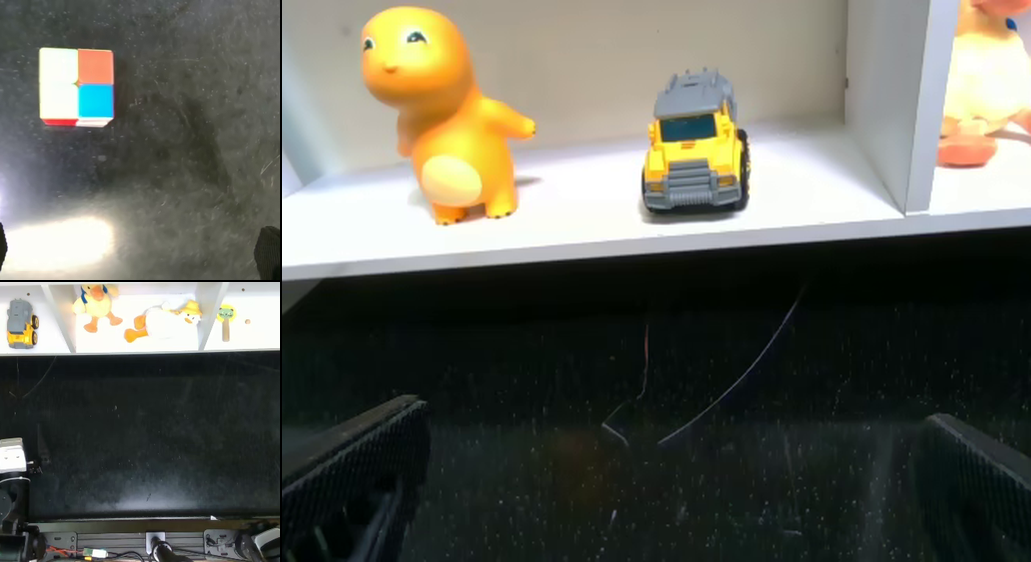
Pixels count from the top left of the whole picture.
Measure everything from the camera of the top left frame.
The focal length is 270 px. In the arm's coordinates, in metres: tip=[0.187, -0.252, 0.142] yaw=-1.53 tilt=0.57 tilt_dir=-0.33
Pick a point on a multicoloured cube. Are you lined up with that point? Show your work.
Multicoloured cube: at (76, 85)
Going straight down, the gripper lands at: (96, 186)
Offset right in the picture ~ -0.021 m
Offset up in the picture ~ 0.077 m
Picture right, in the arm's axes = (cos(yaw), sin(yaw)) = (cos(-1.53), sin(-1.53)) = (0.041, -0.999)
Picture up, in the arm's axes = (-sin(yaw), cos(yaw)) = (0.999, 0.041)
Move = offset right * picture right + offset up * picture up = -0.021 * (0.041, -0.999) + 0.077 * (0.999, 0.041) = (0.076, 0.024) m
Goal = tip + move = (0.187, -0.252) + (0.076, 0.024) = (0.263, -0.228) m
Distance to move = sqrt(0.076**2 + 0.024**2) = 0.080 m
Lined up (within 0.02 m)? 0.080 >= 0.02, so no
